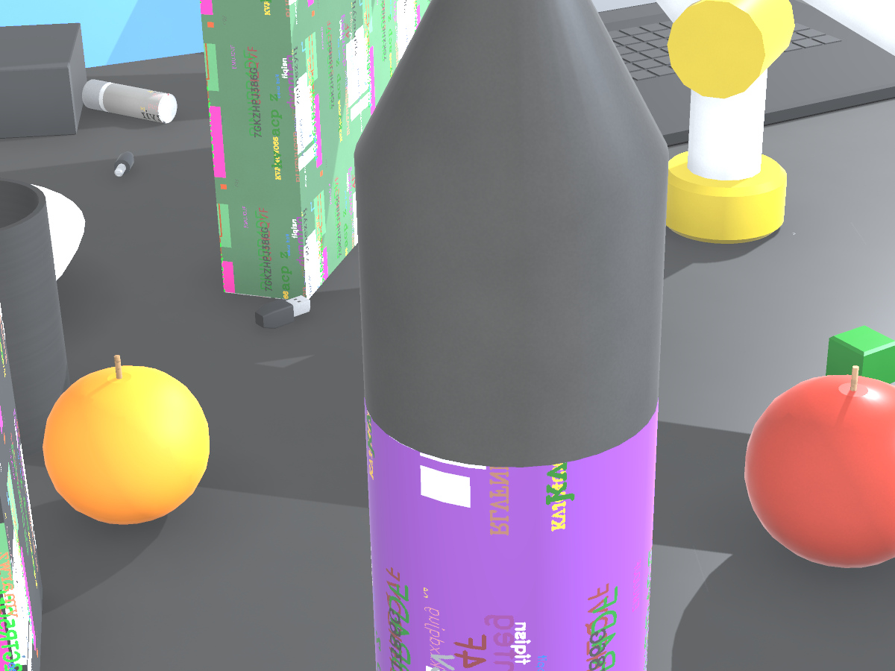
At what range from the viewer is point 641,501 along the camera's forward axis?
0.504 m

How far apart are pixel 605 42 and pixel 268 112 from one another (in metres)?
0.455

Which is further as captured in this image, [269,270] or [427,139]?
[269,270]

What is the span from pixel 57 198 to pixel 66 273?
43mm

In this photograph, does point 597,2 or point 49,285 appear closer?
point 49,285

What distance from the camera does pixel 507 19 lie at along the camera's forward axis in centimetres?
44.1

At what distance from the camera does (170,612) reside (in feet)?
2.226

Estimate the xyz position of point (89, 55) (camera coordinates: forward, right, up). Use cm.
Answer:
(136.6, -28.6, 22.4)

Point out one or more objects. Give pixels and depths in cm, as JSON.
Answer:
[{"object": "plug", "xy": [281, 312], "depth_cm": 90.3}, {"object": "battery", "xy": [129, 101], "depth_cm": 119.9}]

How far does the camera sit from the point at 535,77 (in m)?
0.440

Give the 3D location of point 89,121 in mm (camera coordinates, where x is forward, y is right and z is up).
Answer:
(1205, -253, 151)

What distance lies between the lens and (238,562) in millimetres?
709

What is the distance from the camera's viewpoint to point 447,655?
509 millimetres

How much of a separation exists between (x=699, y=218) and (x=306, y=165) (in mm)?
237

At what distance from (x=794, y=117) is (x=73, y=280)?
515 millimetres

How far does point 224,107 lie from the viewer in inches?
35.24

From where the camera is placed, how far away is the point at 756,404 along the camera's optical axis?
82.3cm

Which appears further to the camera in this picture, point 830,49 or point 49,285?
point 830,49
